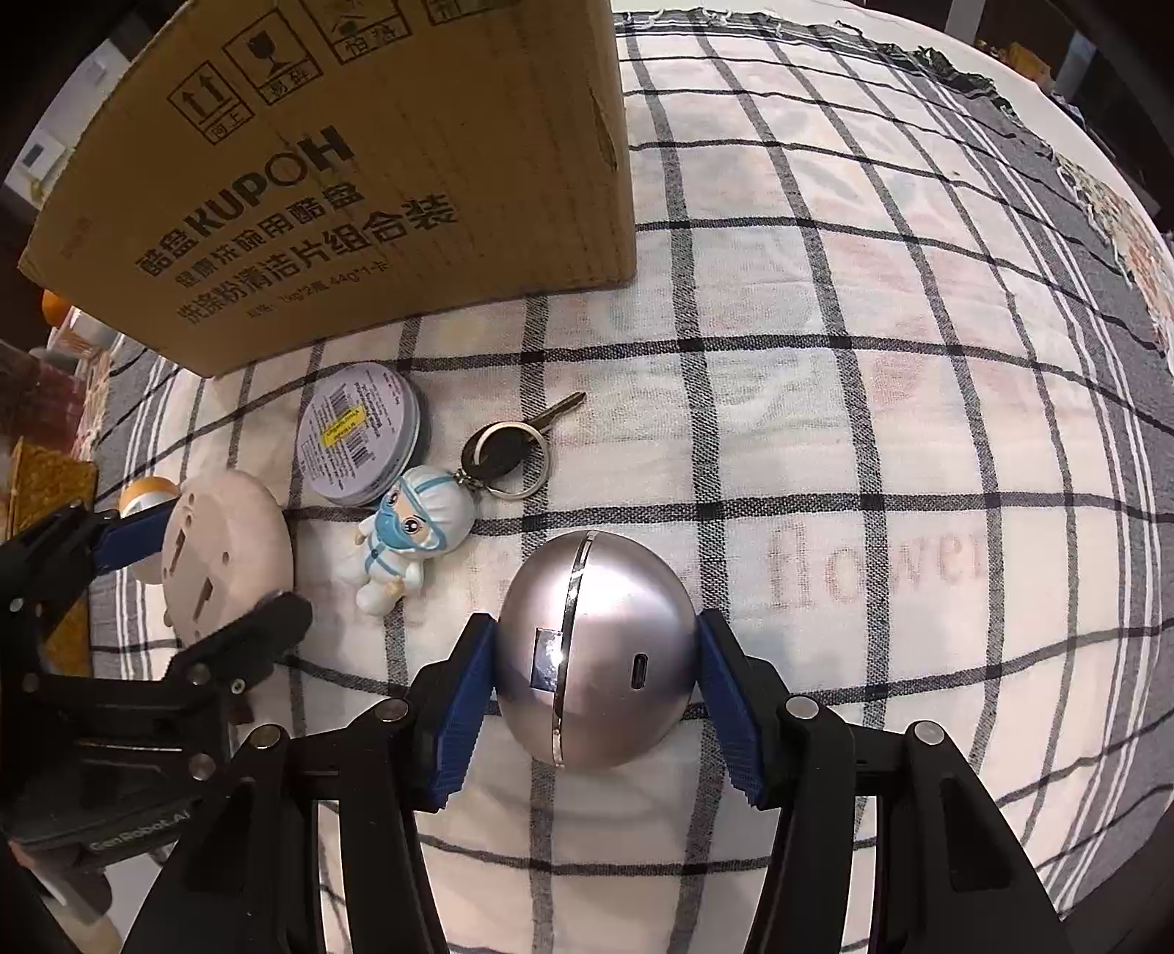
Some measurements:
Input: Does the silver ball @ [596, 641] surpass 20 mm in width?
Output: Yes
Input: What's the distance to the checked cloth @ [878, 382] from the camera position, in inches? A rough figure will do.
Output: Around 5 in
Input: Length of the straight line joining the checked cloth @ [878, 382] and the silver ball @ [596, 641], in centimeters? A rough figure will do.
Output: Around 12 cm
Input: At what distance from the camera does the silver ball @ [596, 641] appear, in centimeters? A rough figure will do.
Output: Around 10 cm
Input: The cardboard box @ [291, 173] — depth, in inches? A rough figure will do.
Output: Around 3 in
